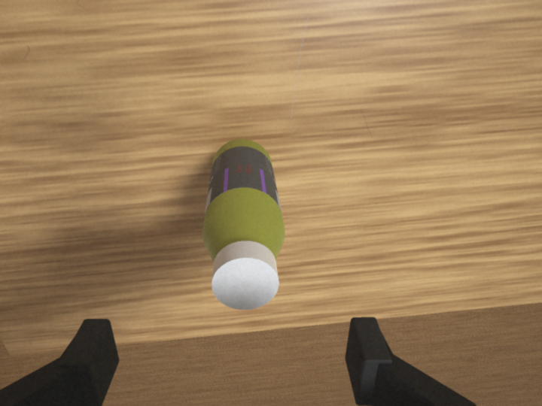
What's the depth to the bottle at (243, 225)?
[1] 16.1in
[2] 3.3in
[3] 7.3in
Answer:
3
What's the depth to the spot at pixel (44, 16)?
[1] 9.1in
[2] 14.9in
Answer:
1
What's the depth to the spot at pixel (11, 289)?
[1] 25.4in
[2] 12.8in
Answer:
2
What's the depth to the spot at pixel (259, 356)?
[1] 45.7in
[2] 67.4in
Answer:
2
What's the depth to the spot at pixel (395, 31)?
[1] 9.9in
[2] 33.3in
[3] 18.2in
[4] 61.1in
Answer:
1
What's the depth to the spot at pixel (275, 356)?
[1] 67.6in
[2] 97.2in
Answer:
1
